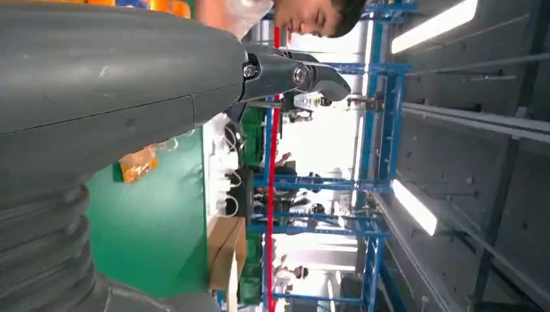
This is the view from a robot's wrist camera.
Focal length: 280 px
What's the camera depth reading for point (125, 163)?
50.1cm
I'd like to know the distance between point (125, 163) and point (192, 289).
53.0cm
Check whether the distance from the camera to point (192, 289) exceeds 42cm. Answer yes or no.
Yes
